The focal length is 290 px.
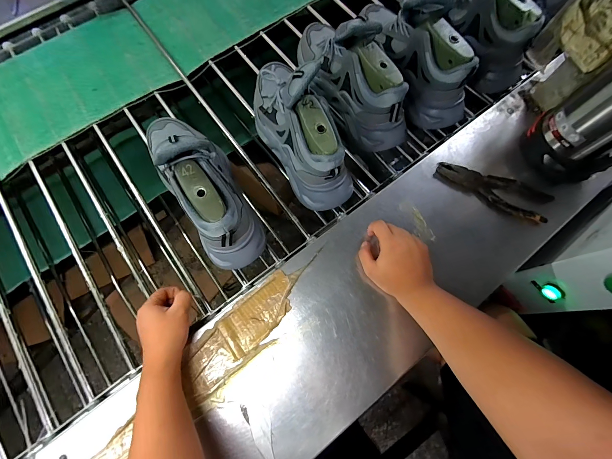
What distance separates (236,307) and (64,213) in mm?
737

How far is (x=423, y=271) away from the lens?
0.41m

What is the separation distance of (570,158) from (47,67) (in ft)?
3.54

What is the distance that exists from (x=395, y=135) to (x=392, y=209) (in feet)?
0.47

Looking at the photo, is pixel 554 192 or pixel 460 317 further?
pixel 554 192

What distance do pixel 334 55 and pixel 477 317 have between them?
0.48 meters

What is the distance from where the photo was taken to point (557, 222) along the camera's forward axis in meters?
0.48

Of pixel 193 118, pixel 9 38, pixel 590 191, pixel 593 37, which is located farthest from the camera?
pixel 193 118

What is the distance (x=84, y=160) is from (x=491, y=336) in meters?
1.19

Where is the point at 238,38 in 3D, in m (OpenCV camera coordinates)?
(-0.158, -0.448, 0.672)

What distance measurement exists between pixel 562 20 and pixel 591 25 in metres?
0.05

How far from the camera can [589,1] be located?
383mm

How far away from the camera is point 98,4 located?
0.71 meters

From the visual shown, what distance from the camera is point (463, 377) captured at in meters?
0.30

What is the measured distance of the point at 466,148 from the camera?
0.53 m

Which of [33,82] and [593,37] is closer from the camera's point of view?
[593,37]

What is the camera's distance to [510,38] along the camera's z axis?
0.52m

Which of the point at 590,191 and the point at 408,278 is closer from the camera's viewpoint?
the point at 408,278

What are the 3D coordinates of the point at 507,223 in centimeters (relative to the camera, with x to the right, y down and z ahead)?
(34.3, -0.9, 48.5)

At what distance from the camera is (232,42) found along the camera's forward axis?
0.67 metres

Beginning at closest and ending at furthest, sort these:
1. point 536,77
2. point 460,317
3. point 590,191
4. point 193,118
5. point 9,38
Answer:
1. point 460,317
2. point 590,191
3. point 536,77
4. point 9,38
5. point 193,118

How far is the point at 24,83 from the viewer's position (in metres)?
0.64

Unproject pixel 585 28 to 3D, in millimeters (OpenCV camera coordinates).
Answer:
(389, -278, 396)
